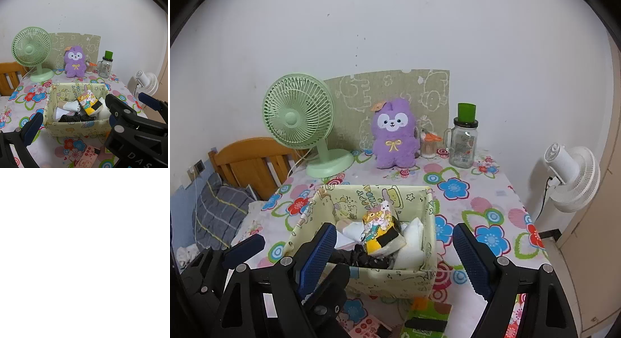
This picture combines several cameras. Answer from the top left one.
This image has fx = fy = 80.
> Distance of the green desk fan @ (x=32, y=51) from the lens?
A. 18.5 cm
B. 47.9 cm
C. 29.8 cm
C.
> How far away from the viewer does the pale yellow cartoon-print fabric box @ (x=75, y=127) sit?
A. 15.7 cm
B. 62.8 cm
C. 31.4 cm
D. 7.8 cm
A.
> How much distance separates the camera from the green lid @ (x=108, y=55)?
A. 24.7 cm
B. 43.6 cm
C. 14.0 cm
B.
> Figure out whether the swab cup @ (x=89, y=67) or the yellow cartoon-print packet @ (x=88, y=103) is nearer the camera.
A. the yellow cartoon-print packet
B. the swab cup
A.
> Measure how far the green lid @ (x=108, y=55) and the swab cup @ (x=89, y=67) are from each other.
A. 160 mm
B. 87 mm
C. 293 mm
A.
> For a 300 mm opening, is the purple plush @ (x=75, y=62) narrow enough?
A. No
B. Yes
B.
